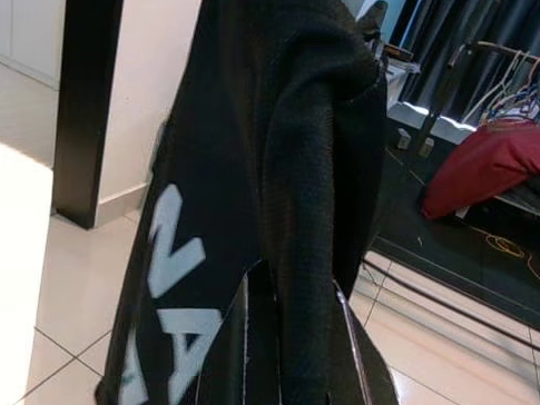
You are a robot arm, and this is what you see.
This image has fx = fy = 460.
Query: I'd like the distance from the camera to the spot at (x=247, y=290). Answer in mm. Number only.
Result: 78
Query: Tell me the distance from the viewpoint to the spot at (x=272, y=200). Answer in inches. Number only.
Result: 3.3
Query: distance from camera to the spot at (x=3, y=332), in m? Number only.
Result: 0.974
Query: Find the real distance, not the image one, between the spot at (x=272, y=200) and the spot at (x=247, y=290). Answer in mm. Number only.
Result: 17
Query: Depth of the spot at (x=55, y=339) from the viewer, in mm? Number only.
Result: 997
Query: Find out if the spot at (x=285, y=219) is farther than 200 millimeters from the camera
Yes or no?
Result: No.
